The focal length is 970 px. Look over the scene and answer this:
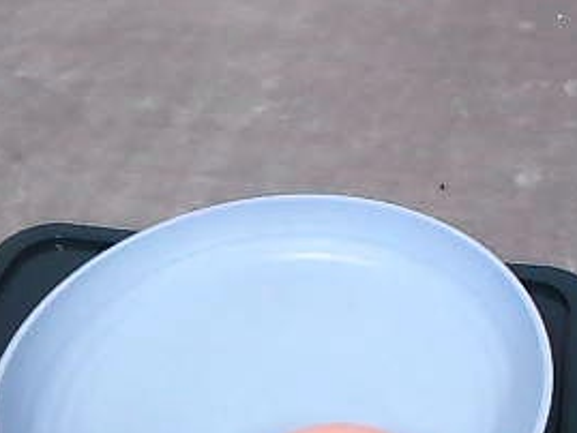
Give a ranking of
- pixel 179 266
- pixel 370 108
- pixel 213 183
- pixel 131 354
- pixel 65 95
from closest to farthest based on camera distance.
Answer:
pixel 131 354, pixel 179 266, pixel 213 183, pixel 370 108, pixel 65 95

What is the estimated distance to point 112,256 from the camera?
40.2 centimetres

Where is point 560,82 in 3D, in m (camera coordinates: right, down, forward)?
(0.148, -0.073, 0.524)

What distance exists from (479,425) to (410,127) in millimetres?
211

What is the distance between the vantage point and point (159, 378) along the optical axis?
0.374 meters

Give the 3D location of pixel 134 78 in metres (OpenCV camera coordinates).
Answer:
(-0.089, -0.080, 0.578)

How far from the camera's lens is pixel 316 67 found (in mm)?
567

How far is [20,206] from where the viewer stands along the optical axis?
49.0 centimetres

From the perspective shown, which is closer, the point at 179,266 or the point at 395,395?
the point at 395,395

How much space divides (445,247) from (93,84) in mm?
273

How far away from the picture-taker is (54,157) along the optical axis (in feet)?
1.707

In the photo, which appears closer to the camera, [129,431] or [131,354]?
[129,431]

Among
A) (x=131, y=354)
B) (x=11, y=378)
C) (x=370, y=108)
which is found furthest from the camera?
(x=370, y=108)

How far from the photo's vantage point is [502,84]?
530mm

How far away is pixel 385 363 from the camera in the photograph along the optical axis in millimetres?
368

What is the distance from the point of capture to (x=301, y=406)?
35.9cm

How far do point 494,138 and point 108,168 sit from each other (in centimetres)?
19.8

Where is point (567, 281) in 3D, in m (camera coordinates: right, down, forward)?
(0.115, 0.027, 0.391)

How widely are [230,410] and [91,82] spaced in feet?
0.918

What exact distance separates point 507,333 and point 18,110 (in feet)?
1.079

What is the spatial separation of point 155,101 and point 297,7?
4.97 inches

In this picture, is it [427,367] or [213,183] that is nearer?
[427,367]

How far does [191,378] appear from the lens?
374mm
